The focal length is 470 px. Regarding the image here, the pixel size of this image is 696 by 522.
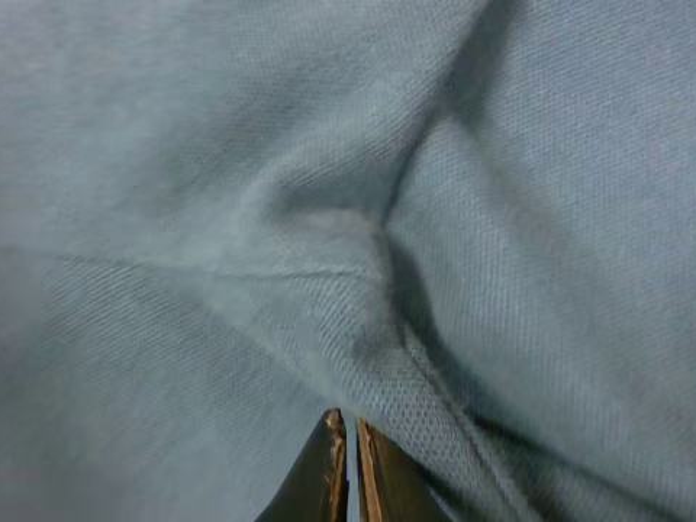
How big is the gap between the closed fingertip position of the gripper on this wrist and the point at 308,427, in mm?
16

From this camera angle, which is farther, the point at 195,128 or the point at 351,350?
the point at 195,128

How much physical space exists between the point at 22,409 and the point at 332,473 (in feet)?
0.324

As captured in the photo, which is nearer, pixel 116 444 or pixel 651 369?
pixel 651 369

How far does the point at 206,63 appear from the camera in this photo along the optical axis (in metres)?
0.115

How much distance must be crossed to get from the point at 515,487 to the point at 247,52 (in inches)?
4.41

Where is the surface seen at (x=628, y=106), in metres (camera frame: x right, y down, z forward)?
(0.060, -0.033, 0.098)

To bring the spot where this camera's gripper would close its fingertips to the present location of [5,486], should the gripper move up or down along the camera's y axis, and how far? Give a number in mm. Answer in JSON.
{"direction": "down", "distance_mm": 23}

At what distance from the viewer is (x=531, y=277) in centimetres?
9.6

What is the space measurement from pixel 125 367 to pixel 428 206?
82mm

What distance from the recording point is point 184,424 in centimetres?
11.3

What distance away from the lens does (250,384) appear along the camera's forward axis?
111mm

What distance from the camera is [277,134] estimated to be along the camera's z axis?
109 mm

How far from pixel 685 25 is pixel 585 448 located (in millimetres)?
90

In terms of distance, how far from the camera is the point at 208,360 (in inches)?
4.46

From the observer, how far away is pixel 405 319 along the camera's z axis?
10.0 cm

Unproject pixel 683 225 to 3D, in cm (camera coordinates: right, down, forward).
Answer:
(7.0, -0.7, 9.5)

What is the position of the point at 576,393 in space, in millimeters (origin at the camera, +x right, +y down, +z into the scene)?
(45, 26, 91)

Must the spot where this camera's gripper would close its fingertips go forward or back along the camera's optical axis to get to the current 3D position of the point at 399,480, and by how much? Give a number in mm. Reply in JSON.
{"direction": "back", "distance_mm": 31}

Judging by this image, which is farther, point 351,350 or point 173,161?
point 173,161

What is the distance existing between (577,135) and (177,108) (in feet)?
0.305

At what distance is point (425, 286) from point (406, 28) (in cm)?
5.7

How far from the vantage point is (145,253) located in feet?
0.376

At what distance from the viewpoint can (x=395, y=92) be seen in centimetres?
10.2

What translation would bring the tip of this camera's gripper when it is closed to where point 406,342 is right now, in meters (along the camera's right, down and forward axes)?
(0.010, -0.018, 0.002)
